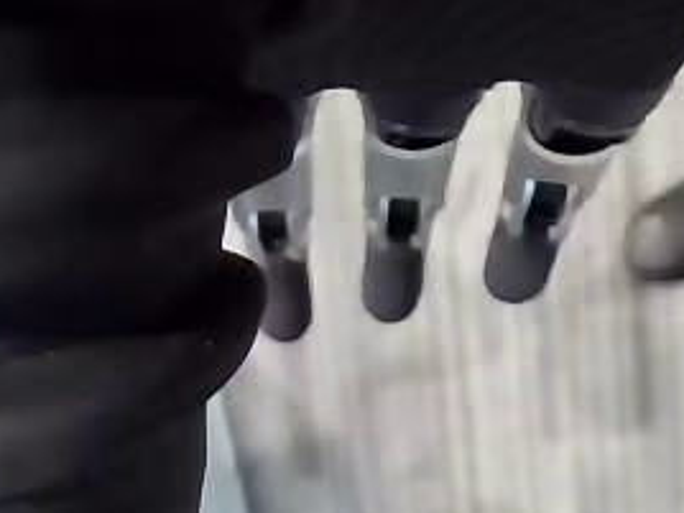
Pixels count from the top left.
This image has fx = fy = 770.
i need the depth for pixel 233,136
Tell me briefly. Depth: 6.3 centimetres.
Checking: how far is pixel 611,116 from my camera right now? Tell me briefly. Somewhere near 11.5 centimetres.
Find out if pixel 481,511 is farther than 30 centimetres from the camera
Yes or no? yes
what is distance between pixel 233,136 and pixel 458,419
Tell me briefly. 63.3 centimetres
